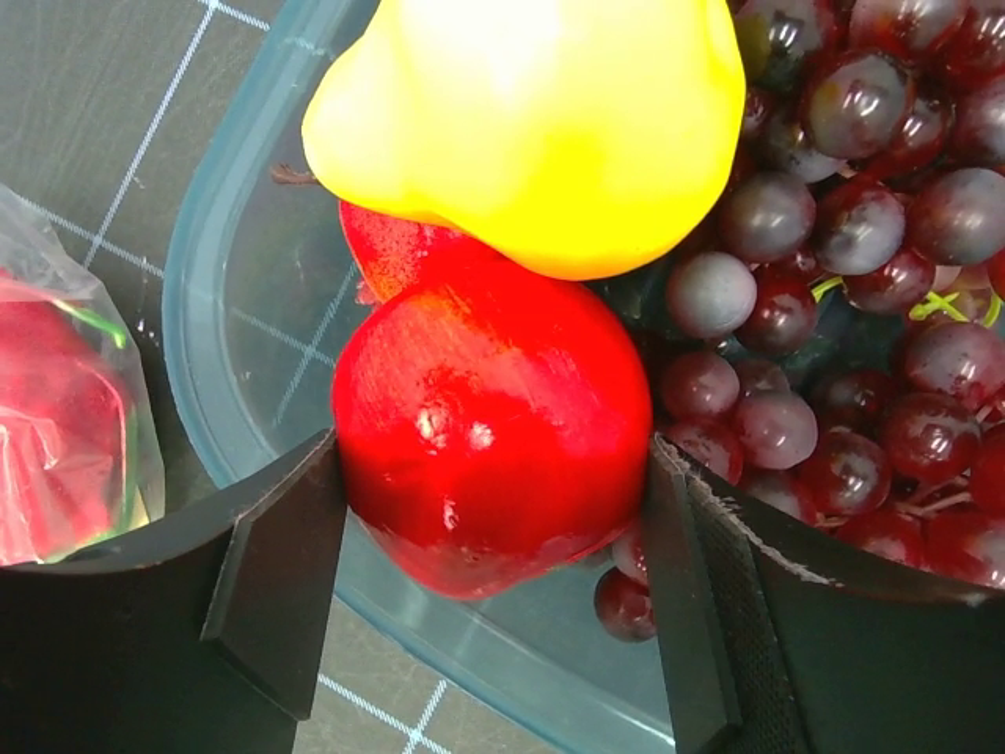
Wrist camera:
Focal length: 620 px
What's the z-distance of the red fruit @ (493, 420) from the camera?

I'd say 0.12m.

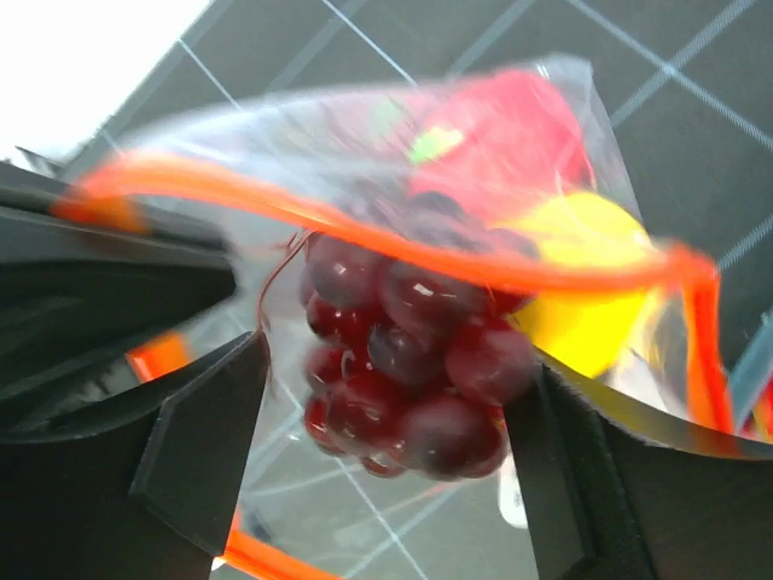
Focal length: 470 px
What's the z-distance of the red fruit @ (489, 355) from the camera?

I'd say 0.10m.

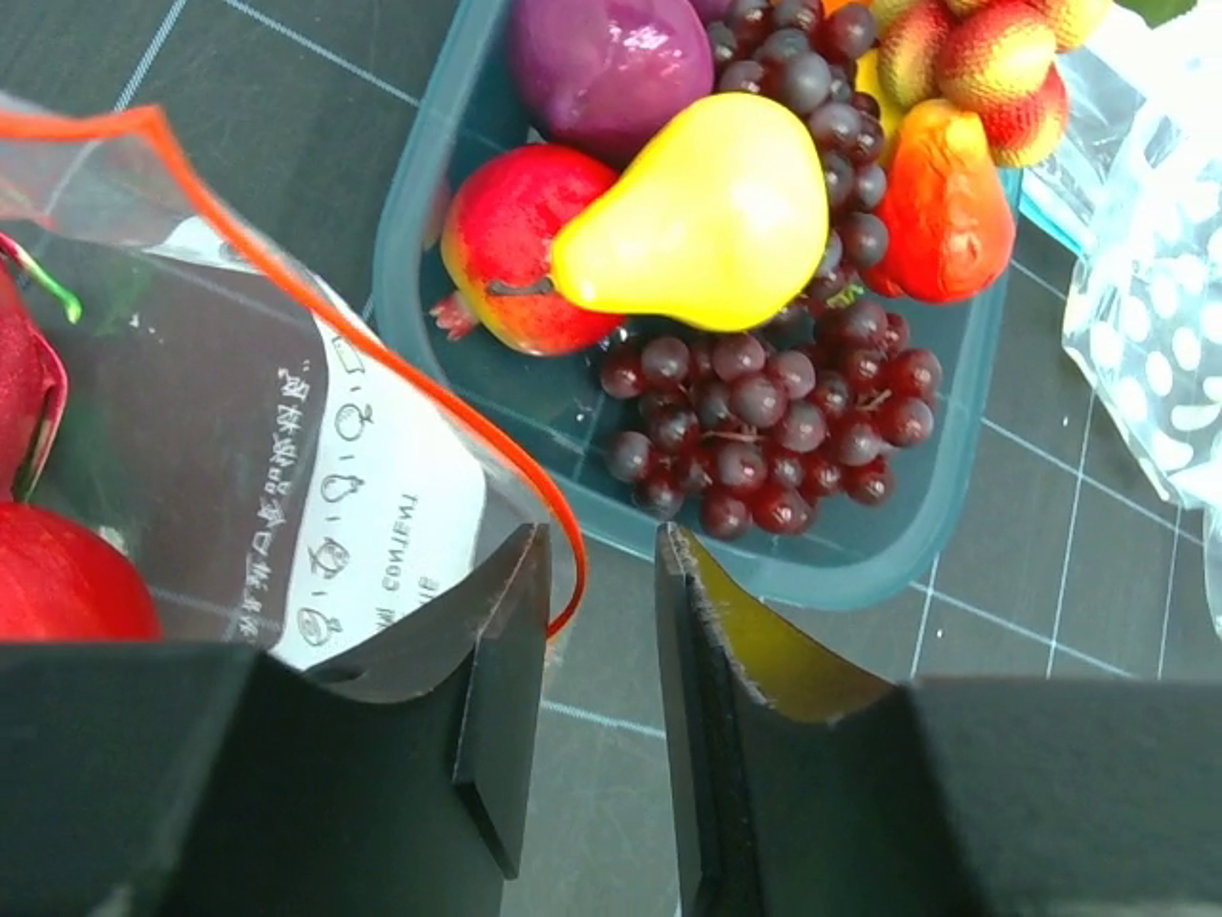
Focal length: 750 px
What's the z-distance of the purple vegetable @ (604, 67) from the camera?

I'd say 0.25m.

